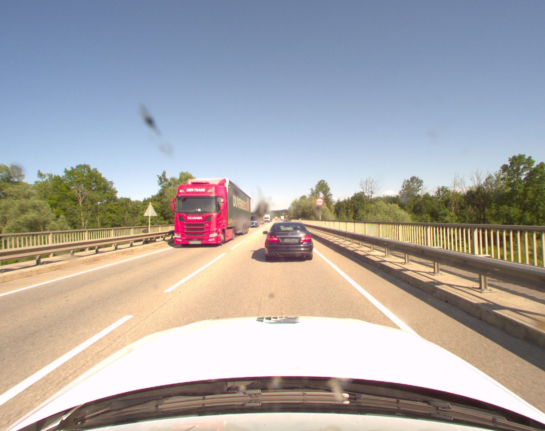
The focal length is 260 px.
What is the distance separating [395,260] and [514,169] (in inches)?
2780

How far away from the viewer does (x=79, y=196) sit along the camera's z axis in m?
62.2

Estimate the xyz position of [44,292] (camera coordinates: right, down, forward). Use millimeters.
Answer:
(-5033, 1668, 5792)

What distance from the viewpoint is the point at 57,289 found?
19.4 feet

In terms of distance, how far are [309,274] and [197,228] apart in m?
8.90

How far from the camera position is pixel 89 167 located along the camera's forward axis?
69642 millimetres

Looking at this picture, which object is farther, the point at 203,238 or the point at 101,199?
the point at 101,199

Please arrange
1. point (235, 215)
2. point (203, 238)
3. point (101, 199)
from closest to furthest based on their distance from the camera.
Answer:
point (203, 238)
point (235, 215)
point (101, 199)

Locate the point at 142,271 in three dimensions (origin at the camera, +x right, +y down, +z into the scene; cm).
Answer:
(-390, 166, 785)

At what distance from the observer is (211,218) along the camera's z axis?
14.3 m

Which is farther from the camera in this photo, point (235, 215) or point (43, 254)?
point (235, 215)

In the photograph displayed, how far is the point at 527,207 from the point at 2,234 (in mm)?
80482

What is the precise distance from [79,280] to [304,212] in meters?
73.8

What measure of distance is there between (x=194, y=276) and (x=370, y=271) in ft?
15.7

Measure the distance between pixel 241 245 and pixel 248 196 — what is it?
1351 centimetres

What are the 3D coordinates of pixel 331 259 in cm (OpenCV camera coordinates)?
(214, 156, 940)

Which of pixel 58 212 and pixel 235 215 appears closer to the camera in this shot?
pixel 235 215

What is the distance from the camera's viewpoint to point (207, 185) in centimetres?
1485

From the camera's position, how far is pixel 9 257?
7214mm

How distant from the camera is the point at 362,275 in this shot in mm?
6710

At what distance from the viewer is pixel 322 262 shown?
339 inches

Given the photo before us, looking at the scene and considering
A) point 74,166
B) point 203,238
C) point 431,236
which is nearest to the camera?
point 431,236

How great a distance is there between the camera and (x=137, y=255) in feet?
37.9
